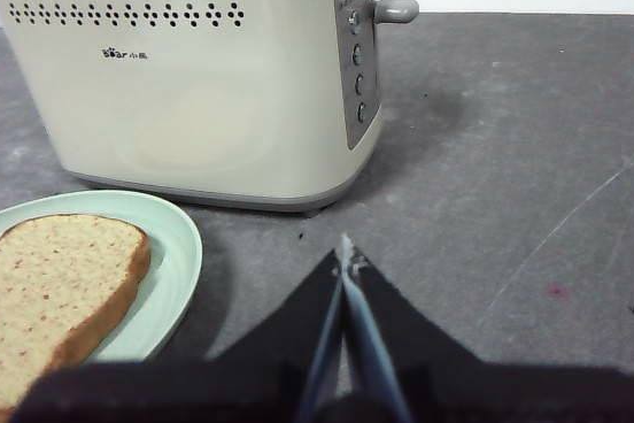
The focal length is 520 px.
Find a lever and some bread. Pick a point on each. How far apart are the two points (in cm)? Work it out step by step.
Lever: at (394, 8), depth ≈ 34.8 cm
Bread: at (43, 284), depth ≈ 29.1 cm
Offset in the image plane ≈ 26.5 cm
Depth offset = 34.8 − 29.1 = 5.7 cm
Straight-line distance = √(offset in the image plane² + depth offset²) = √(26.5² + 5.7²) = 27.1 cm
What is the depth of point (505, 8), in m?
0.718
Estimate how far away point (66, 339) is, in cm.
25.7
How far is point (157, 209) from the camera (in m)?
0.344
